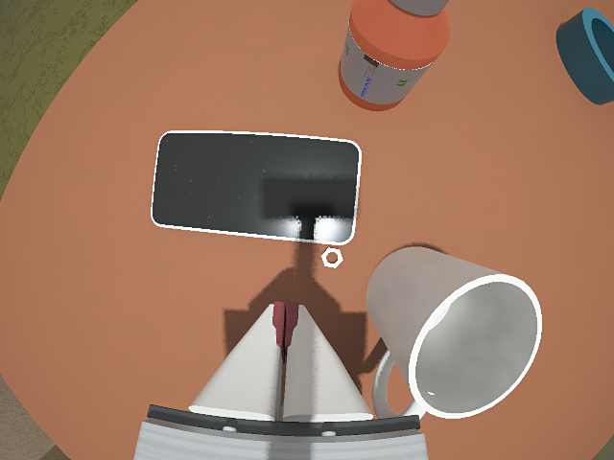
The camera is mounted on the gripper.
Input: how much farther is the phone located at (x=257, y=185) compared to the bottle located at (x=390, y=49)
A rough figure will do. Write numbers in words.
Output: three inches
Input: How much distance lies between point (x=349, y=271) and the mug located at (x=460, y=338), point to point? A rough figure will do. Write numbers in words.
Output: four inches
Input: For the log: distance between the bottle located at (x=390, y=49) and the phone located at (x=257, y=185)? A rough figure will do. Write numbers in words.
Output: five inches
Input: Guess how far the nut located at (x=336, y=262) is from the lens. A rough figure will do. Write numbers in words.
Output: eight inches
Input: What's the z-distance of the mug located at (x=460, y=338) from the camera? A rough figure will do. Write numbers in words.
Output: seven inches
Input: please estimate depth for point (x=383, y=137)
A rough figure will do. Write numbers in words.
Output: eight inches
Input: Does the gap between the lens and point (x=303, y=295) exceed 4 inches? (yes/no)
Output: yes
